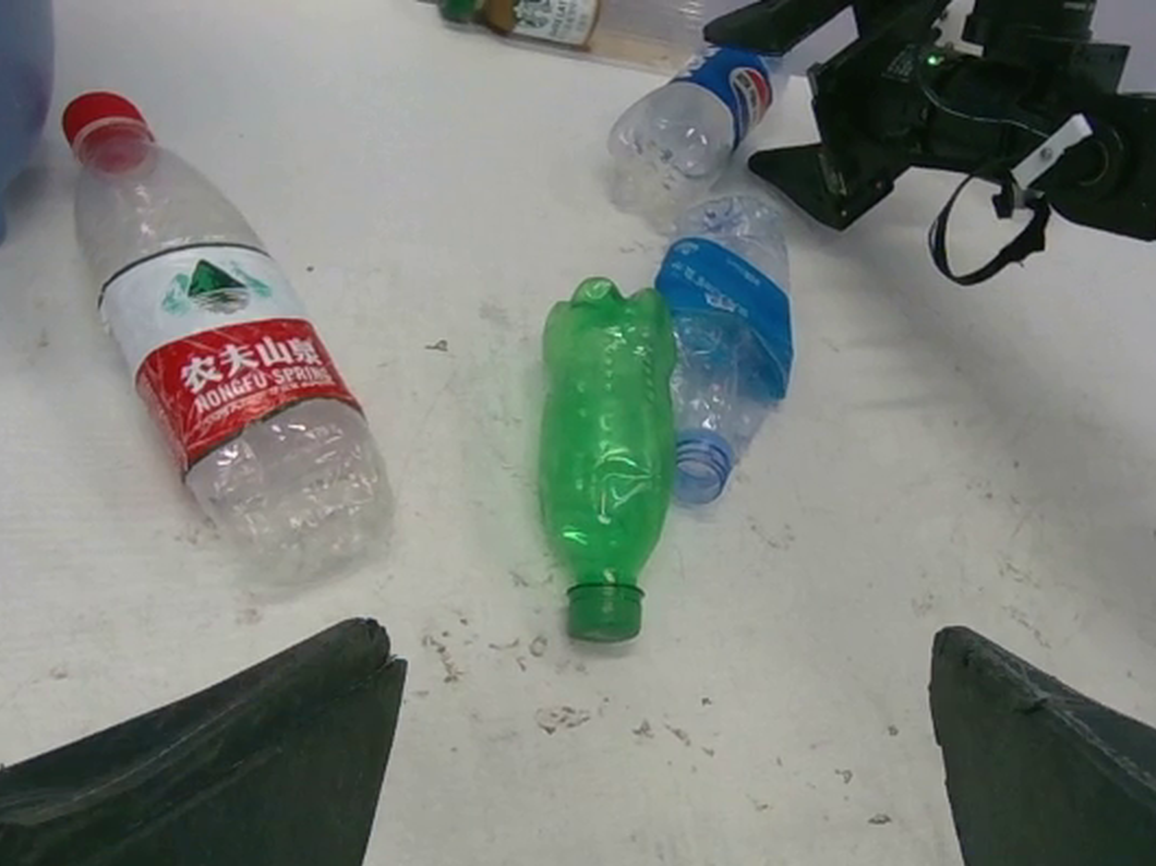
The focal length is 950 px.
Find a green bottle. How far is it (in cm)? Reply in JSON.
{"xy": [609, 347], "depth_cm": 41.2}
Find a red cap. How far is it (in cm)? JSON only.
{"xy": [101, 107], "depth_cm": 39.0}
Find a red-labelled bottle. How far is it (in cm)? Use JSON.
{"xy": [256, 409], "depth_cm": 34.0}
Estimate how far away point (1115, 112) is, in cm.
42.7
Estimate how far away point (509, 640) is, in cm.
38.9
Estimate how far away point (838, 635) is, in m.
0.456
